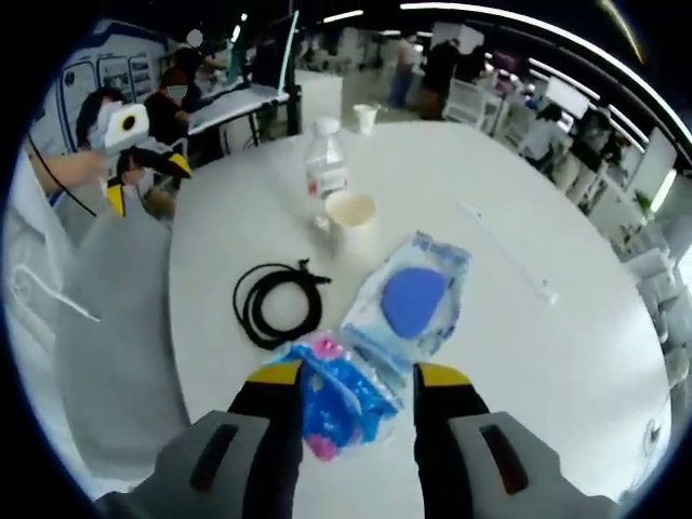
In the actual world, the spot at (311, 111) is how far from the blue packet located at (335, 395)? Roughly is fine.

82 inches

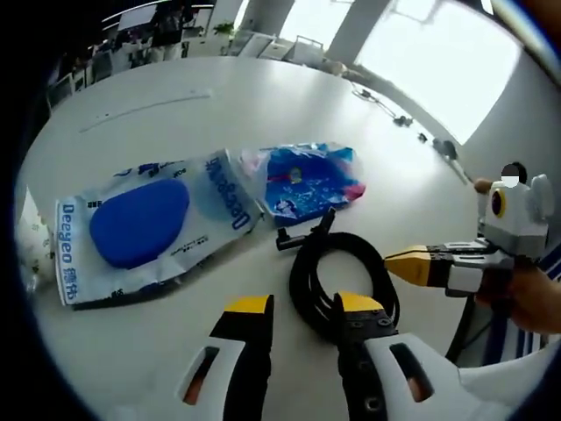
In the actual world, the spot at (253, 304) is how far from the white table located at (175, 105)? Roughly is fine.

13 inches

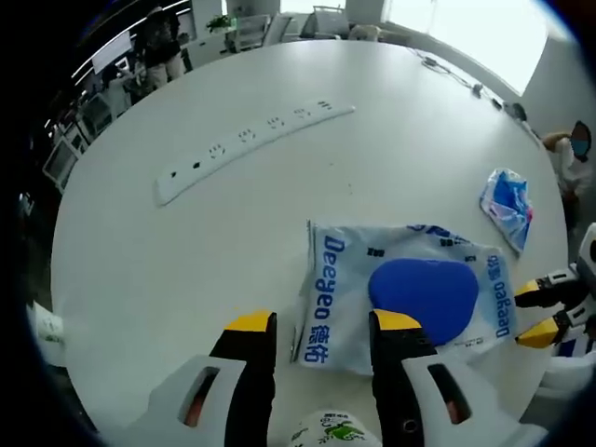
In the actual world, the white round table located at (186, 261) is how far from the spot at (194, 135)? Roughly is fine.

8 inches

